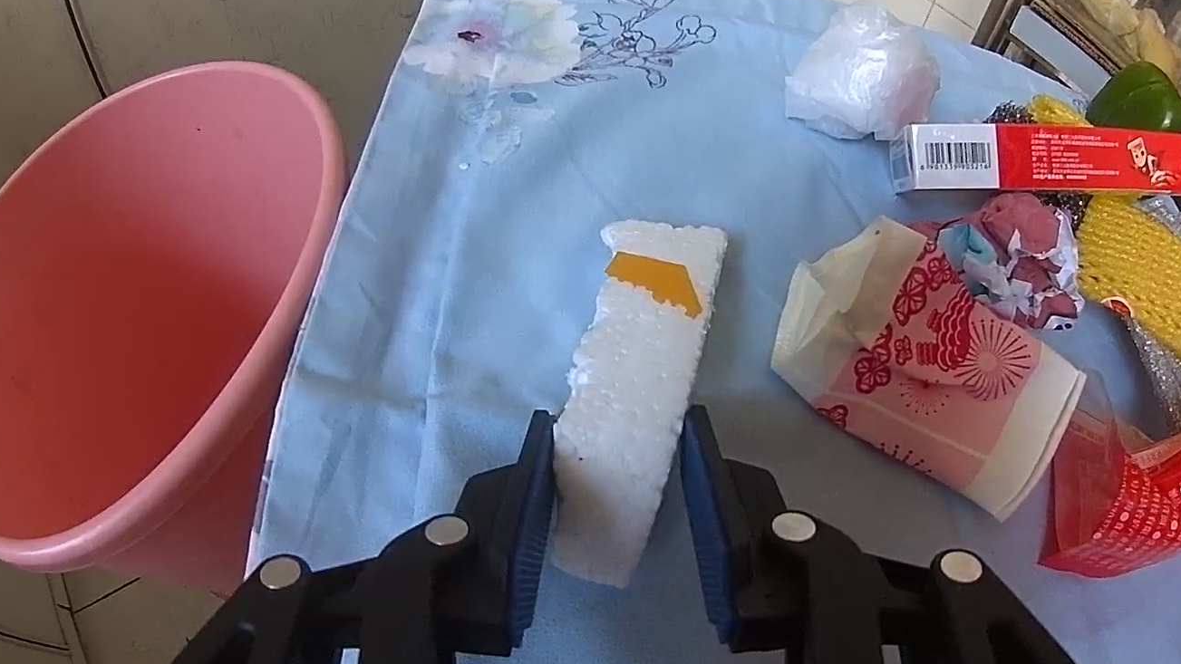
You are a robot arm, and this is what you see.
Let's figure out how wide the white foam block at (640,370) is.
around 2.6 cm
If you stretched a string from the blue tablecloth at (481,252) straight to the white plastic bag at (862,80), how long would it be?
around 14.8 cm
please estimate depth for the pink paper bag at (916,370)
around 12.9 cm
Which is closer to where the photo was taken from, the white foam block at (640,370) or the red box at (1043,158)?
the white foam block
